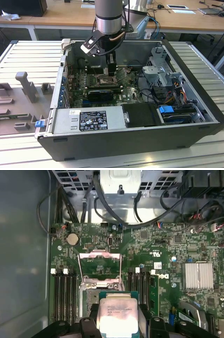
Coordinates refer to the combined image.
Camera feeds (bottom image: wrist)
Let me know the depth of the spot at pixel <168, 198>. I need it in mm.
~259 mm
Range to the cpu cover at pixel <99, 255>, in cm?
~24 cm
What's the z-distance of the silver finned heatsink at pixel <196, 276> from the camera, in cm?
~22 cm
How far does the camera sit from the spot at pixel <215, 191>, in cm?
~18 cm
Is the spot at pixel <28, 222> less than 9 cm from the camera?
no
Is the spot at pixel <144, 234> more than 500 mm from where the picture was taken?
no
